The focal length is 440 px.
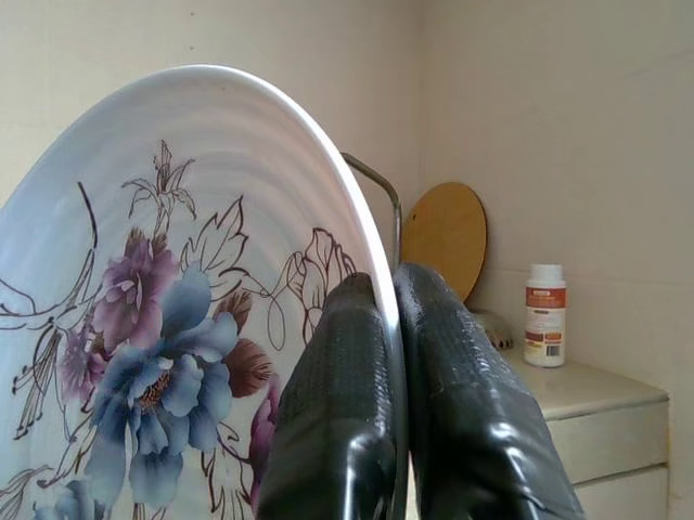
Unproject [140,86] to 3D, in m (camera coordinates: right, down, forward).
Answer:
(-0.067, -0.055, 0.142)

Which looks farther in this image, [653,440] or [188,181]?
[653,440]

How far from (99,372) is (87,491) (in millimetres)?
38

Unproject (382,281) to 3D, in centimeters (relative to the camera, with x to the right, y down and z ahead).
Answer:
(0.6, 0.5, 7.7)

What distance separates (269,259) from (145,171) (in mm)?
66

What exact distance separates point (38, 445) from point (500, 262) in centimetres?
71.7

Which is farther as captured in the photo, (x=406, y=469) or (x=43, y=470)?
(x=43, y=470)

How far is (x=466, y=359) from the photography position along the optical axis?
0.062 metres

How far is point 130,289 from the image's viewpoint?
160 mm

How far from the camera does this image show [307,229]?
0.120 metres

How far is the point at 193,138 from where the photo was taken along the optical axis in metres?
0.146

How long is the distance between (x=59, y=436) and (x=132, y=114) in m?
0.118

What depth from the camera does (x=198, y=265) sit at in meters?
0.146

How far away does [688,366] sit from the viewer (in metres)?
0.479

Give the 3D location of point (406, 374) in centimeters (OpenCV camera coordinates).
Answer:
(0.9, 1.9, 7.0)

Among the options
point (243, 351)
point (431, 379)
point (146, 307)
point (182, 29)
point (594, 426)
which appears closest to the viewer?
point (431, 379)

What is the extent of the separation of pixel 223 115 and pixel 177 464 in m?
0.107

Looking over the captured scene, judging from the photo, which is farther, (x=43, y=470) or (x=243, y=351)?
(x=43, y=470)

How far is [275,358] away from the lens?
0.122 meters

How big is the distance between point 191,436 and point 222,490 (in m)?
0.019

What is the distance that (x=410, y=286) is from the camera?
0.256 ft

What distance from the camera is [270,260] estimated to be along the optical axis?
13.1 cm

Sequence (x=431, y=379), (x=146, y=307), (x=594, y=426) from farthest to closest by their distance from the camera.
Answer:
(x=594, y=426) → (x=146, y=307) → (x=431, y=379)
